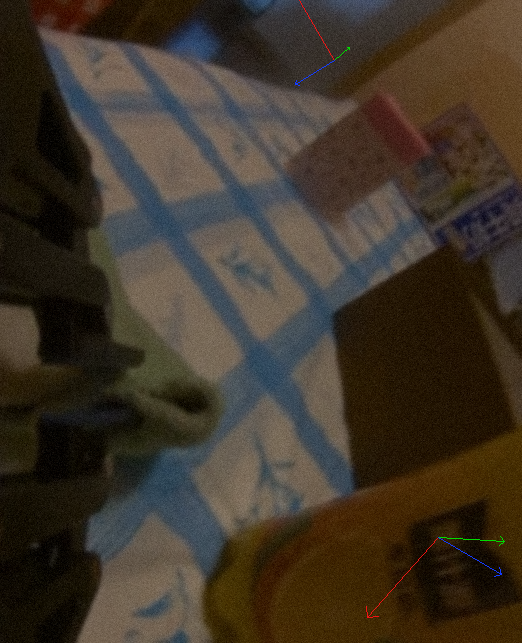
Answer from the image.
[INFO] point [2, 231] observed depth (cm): 6.6
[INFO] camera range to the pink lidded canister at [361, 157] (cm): 47.5
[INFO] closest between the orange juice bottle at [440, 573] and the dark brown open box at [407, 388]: orange juice bottle
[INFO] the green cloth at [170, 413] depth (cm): 12.5
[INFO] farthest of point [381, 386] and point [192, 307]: point [381, 386]
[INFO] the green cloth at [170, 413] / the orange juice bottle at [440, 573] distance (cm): 9.7
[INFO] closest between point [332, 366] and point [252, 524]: point [252, 524]
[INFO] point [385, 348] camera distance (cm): 35.1
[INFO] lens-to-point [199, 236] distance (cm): 32.3
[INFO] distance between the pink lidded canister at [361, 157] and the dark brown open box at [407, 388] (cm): 26.3
